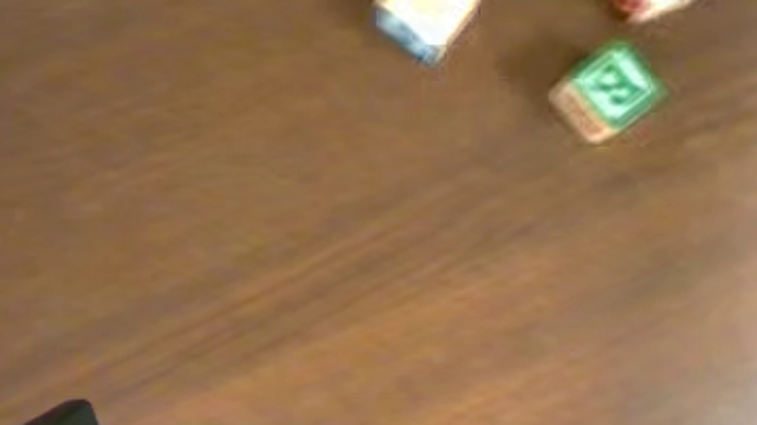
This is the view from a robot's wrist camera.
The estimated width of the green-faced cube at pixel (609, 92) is 4.1 centimeters.
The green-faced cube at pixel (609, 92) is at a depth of 29.6 centimeters.
